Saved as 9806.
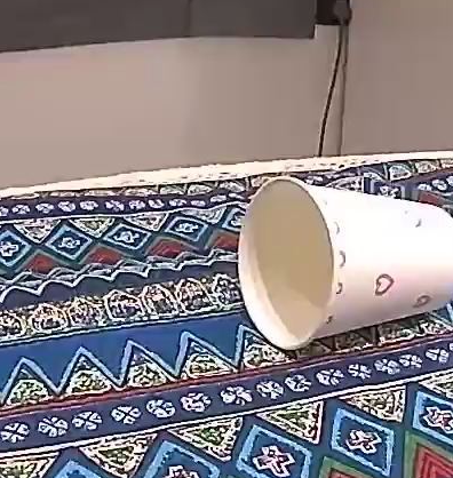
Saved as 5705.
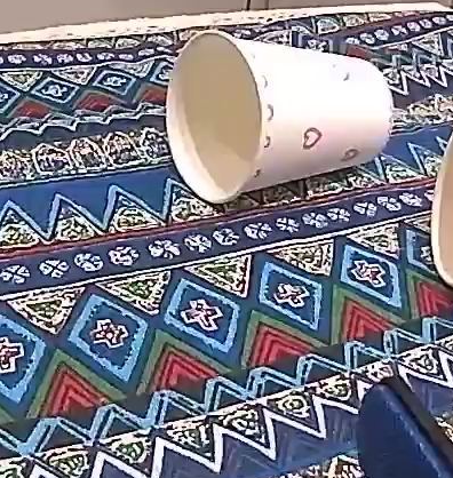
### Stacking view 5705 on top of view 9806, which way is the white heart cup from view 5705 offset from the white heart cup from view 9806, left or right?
Left

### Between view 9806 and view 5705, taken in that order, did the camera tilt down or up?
Down

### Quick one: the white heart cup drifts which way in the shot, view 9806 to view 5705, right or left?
Left

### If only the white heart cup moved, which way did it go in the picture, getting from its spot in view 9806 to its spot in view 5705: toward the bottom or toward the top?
Toward the top

